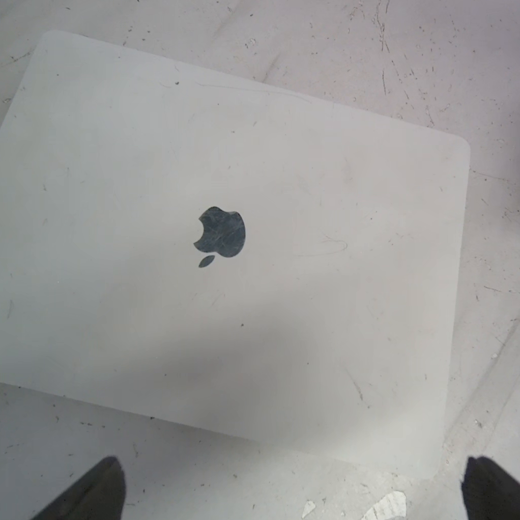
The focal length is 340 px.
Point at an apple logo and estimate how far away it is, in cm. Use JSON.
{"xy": [222, 239], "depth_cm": 21.1}
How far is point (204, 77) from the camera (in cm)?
23.6
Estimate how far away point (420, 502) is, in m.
0.202
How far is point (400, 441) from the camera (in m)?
0.194
